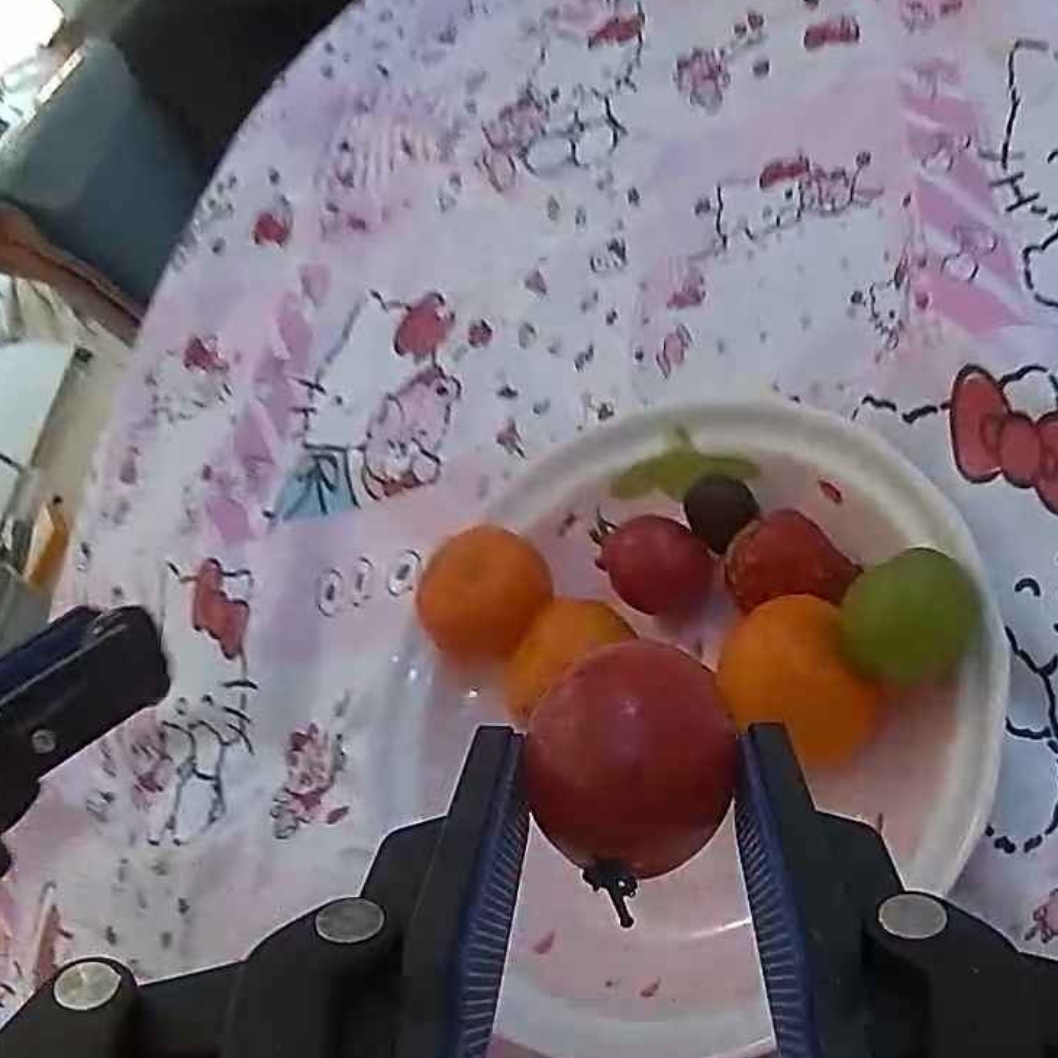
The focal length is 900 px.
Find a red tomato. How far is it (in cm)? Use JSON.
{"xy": [628, 763], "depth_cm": 10.7}
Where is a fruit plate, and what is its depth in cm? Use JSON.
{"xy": [965, 792], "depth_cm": 19.0}
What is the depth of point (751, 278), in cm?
30.7
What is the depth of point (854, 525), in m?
0.248
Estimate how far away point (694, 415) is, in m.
0.282
